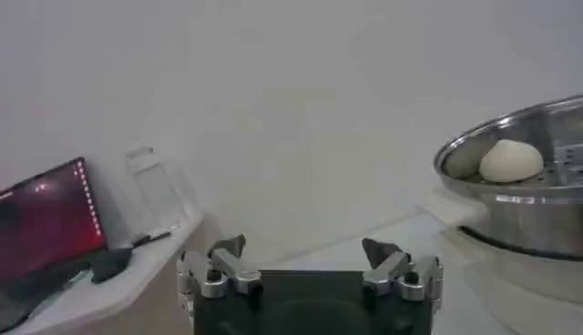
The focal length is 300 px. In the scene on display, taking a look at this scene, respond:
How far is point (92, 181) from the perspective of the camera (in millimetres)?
806

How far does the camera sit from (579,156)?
419 mm

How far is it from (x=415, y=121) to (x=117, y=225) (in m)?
0.831

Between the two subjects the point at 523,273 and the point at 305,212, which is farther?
the point at 305,212

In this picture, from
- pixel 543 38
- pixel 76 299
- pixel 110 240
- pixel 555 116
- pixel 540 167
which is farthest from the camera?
pixel 110 240

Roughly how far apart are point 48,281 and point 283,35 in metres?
0.766

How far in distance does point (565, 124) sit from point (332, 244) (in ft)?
1.710

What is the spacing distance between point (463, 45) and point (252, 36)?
45.9cm

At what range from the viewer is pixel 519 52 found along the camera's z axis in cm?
63.4

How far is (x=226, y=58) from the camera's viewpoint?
695 mm

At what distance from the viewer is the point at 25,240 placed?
32.19 inches

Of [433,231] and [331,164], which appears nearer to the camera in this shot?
[433,231]

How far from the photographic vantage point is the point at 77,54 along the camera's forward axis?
2.385 feet

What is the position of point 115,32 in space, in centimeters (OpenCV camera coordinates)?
(-41.3, -32.1, 70.6)

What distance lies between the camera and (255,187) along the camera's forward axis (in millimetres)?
768

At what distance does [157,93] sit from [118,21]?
18.2 centimetres

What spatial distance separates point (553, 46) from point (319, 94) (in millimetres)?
494

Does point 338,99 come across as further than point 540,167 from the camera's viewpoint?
Yes

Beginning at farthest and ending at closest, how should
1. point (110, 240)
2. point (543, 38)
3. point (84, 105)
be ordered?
1. point (110, 240)
2. point (84, 105)
3. point (543, 38)

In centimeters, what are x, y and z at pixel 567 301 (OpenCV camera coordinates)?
(27.7, 13.3, 29.8)

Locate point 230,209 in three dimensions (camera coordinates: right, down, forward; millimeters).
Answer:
(-156, 110, 789)

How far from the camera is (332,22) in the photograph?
0.653 metres

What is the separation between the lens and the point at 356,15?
644 mm
